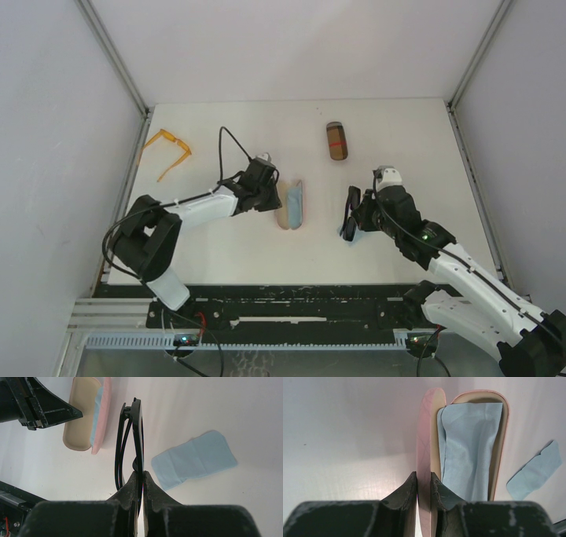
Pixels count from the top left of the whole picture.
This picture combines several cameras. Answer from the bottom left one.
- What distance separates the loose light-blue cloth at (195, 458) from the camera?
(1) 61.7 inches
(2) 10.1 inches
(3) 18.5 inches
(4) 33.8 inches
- 2
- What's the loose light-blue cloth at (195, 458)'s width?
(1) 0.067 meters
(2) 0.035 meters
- 1
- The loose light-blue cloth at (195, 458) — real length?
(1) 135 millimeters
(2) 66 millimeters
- 1
